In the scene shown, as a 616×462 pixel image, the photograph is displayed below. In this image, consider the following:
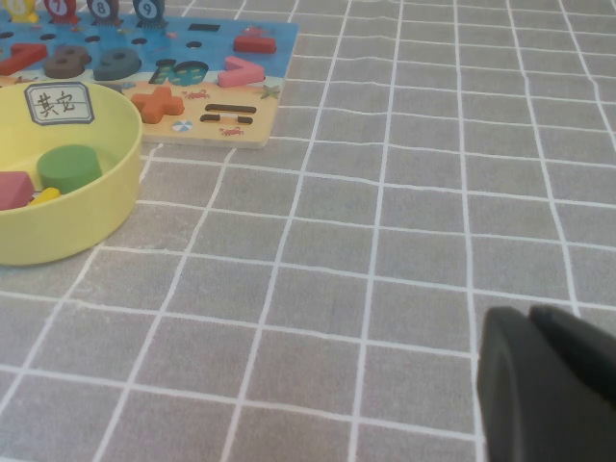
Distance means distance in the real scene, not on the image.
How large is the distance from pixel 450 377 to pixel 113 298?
16.1cm

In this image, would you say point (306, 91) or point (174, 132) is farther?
point (306, 91)

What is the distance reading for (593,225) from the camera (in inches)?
12.45

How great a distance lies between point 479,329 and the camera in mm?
267

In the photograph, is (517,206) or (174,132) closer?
(517,206)

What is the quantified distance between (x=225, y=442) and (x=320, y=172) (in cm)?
17.7

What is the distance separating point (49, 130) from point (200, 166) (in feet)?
0.304

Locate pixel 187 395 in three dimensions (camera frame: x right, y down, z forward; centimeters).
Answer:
(-4.7, 6.6, 24.3)

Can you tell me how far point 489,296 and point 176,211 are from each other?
0.173 metres

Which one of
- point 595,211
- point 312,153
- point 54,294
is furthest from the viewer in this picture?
point 312,153

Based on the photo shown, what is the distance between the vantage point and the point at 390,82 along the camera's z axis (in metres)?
0.429

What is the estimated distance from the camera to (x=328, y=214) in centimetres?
32.5

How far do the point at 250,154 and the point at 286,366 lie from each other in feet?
0.522

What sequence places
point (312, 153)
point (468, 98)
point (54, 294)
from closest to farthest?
point (54, 294) → point (312, 153) → point (468, 98)

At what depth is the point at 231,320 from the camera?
27.1 cm

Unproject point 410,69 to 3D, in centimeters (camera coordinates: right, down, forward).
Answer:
(8.3, -12.7, 44.2)

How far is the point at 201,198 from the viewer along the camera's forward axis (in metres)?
0.336

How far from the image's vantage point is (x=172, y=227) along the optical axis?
0.318m

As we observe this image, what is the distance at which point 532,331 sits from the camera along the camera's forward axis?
0.329ft

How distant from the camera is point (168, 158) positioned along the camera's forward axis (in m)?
0.364

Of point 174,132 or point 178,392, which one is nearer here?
point 178,392

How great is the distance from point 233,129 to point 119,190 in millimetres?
110

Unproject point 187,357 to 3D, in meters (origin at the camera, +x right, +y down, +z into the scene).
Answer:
(-0.050, 0.053, 0.257)
